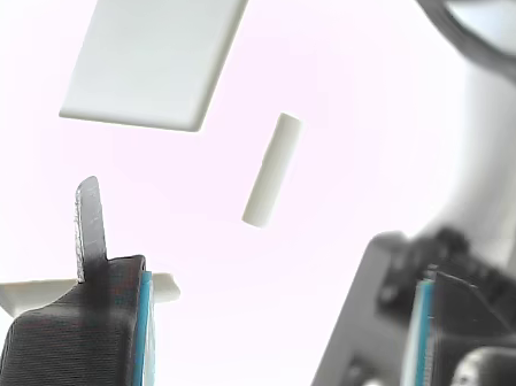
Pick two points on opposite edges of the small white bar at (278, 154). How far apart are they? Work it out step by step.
Physical size ≈ 5.4 cm
Edge pixels: (252, 225), (293, 117)
Size in the image = √((293 − 252)² + (225 − 117)²) = 116 px
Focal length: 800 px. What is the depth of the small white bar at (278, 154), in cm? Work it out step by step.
Depth = focal length × physical size ÷ size in the image = 800 × 5.4 ÷ 116 = 37.2 cm
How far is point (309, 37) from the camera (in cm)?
36.2
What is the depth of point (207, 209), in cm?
35.3
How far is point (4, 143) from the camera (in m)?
0.247
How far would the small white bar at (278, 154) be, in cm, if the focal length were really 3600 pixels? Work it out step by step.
Depth = focal length × physical size ÷ size in the image = 3600 × 5.4 ÷ 116 = 167.6 cm
